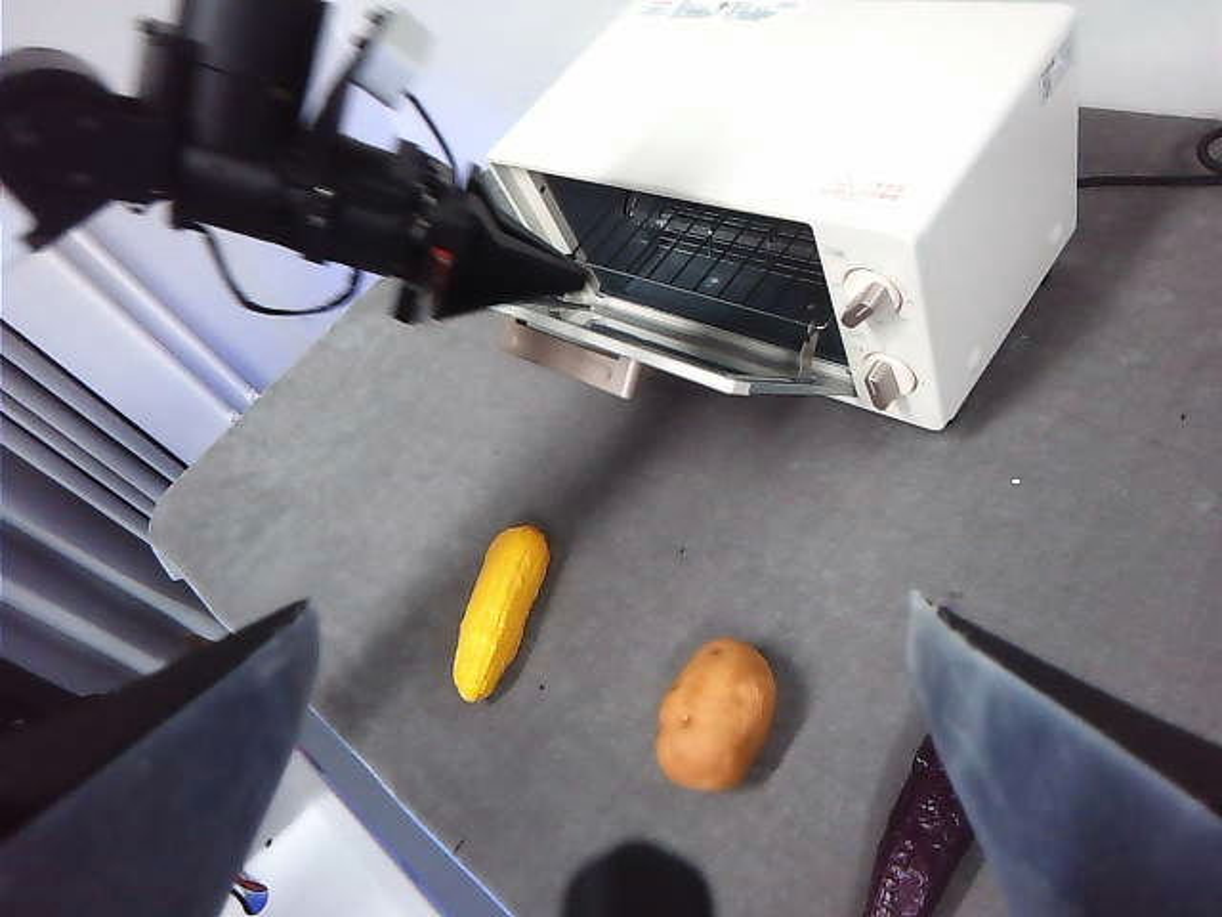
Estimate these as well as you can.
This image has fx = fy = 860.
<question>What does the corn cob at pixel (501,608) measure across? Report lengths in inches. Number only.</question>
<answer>1.8</answer>
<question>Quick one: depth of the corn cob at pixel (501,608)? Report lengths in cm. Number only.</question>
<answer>61.0</answer>
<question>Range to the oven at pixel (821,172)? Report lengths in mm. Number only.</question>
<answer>494</answer>
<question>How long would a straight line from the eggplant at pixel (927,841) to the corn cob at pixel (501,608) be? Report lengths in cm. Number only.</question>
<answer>30.9</answer>
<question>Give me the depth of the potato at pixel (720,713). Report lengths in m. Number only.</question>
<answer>0.493</answer>
